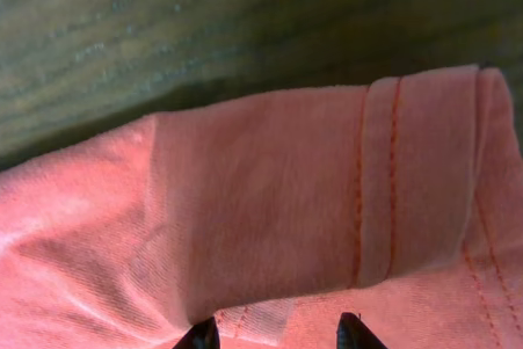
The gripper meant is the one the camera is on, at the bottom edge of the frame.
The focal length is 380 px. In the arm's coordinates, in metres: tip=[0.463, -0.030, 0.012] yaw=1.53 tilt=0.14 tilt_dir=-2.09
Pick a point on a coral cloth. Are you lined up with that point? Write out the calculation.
Coral cloth: at (245, 203)
Where the gripper would land: (283, 302)
Offset right in the picture ≈ -0.008 m
Offset up in the picture ≈ 0.035 m
Picture right, in the arm's axes = (cos(yaw), sin(yaw)) = (cos(1.53), sin(1.53)) = (0.041, 0.999)
Picture up, in the arm's axes = (-sin(yaw), cos(yaw)) = (-0.999, 0.041)
Move = offset right × picture right + offset up × picture up = -0.008 × (0.041, 0.999) + 0.035 × (-0.999, 0.041) = (-0.035, -0.007) m
Goal = tip + move = (0.463, -0.030) + (-0.035, -0.007) = (0.428, -0.037) m
Distance to move = √((-0.035)² + (-0.007)²) = 0.036 m
Lined up (within 0.02 m)? 0.036 ≥ 0.02, so no
